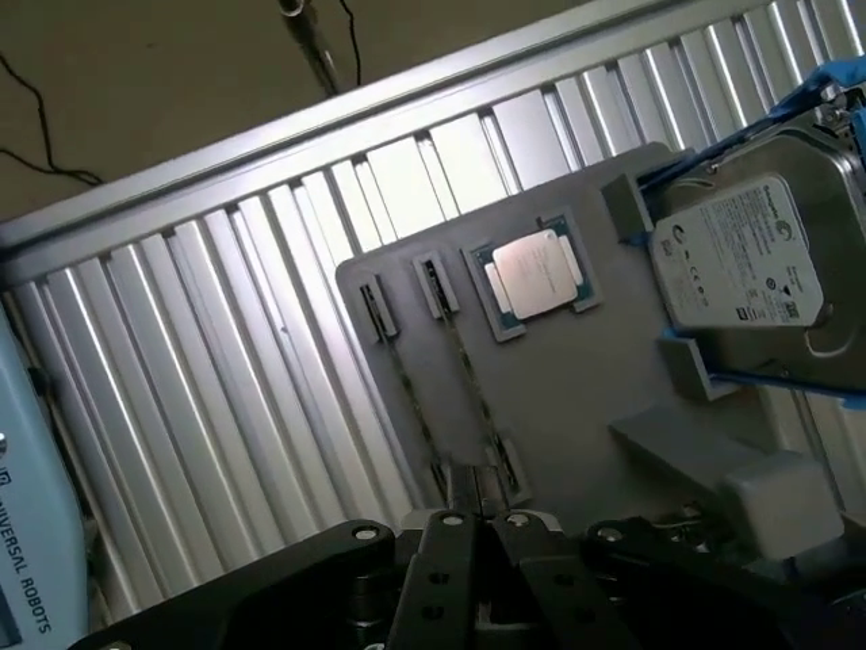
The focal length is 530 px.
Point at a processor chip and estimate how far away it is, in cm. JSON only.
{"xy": [533, 274], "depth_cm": 29.2}
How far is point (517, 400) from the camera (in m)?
0.307
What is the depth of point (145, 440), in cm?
31.5
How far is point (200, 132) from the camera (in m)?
1.148
